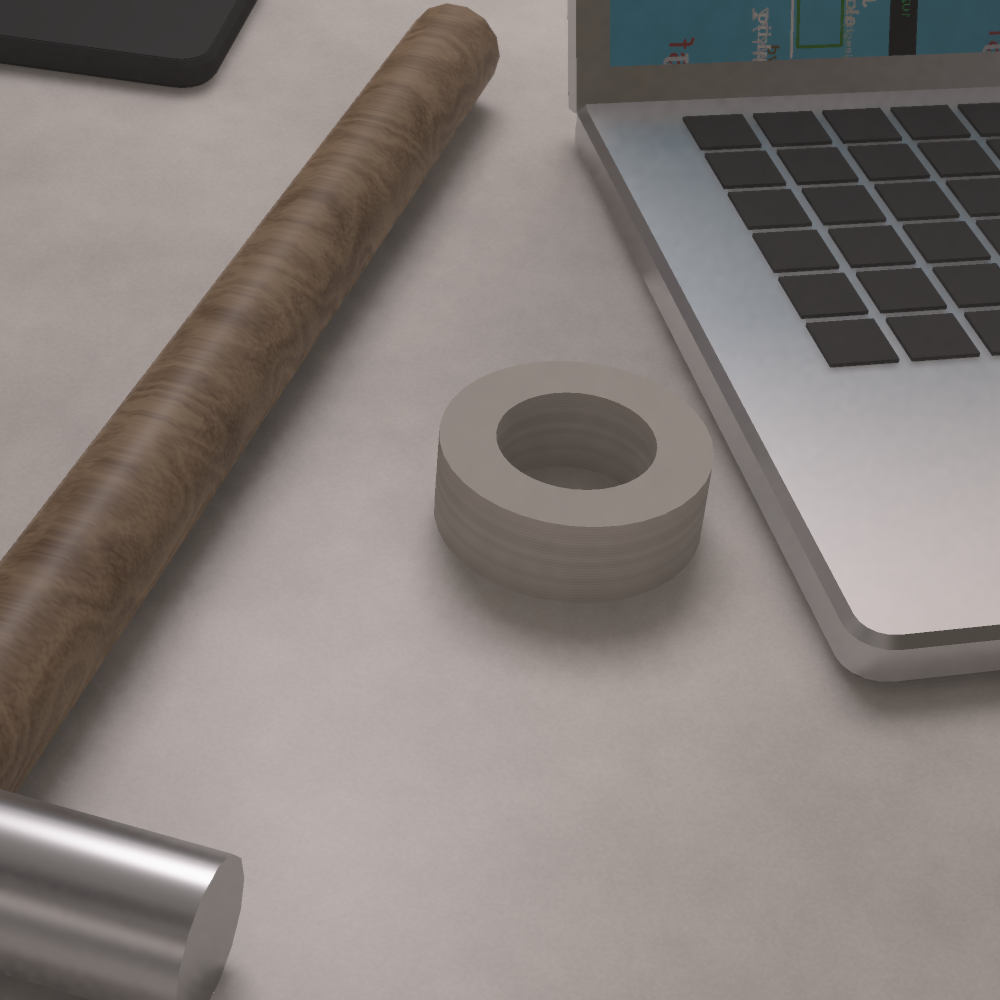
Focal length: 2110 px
In three-dimensional space, how far apart are the spot at pixel [737, 269] and the spot at pixel [557, 589]? 11.4 cm.
In three-dimensional space, how far apart are the spot at pixel [601, 949] and the spot at pixel [54, 679]? 10.1 cm.
In three-dimensional space, how far apart are the spot at pixel [731, 15] and the spot at pixel [592, 473]? 16.4 cm.
What is the range offset of the spot at pixel [731, 15] behind the spot at pixel [557, 589]? 13.9 cm.
